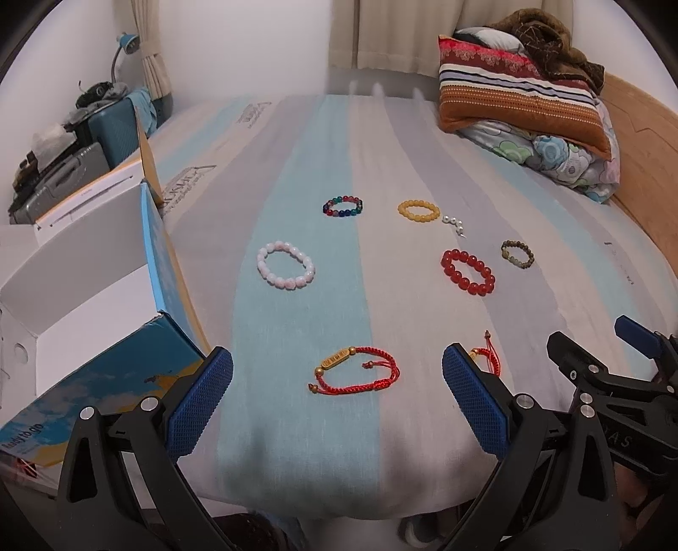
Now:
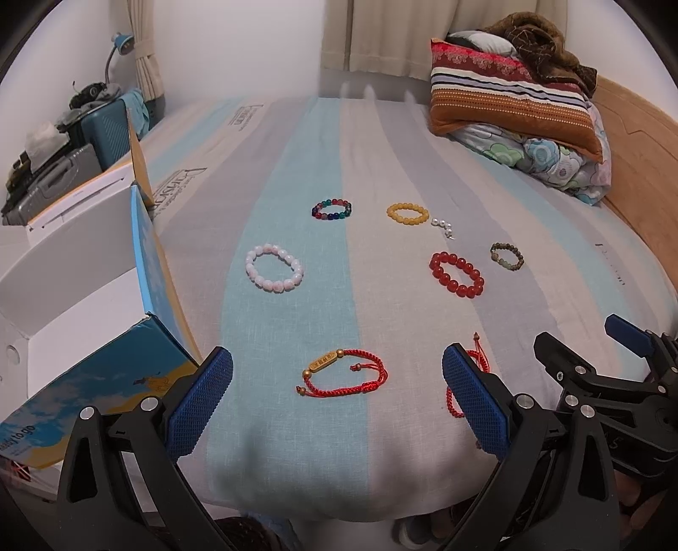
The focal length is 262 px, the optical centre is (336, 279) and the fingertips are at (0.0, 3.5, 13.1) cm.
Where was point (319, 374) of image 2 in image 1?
[332, 371]
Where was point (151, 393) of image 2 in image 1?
[154, 392]
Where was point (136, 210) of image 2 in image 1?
[146, 207]
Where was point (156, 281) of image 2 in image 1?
[167, 279]
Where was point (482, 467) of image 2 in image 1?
[487, 466]
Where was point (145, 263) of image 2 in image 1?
[156, 261]
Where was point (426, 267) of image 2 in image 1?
[437, 264]
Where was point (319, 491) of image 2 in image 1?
[329, 490]
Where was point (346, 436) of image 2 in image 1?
[358, 435]
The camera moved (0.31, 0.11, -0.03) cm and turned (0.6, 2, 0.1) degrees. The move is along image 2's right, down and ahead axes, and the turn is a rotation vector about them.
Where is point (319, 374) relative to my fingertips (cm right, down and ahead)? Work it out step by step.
In image 1: (332, 371)
Lens distortion: small
Without the rotation = (332, 371) rotated by (-0.6, -2, -0.1) degrees = (323, 374)
Shift in x = 323 - 319 = 4 px, too small to triangulate
Depth by eye ≈ 23.1 cm
Right of the camera ≈ -1.6 cm
Down from the camera ≈ 8.8 cm
From the fingertips = (right, down, depth) - fingertips = (-1.6, 8.8, 23.1) - (0.0, 3.5, 13.1) = (-1.6, 5.3, 10.0) cm
Between the fingers? no
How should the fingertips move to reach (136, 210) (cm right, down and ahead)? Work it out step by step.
In image 1: (146, 207)
Lens distortion: too large to triangulate
Depth by eye ≈ 20.1 cm
Right of the camera ≈ -20.4 cm
Down from the camera ≈ -7.0 cm
From the fingertips = (right, down, depth) - fingertips = (-20.4, -7.0, 20.1) - (0.0, 3.5, 13.1) = (-20.4, -10.5, 7.0) cm
Between the fingers? no
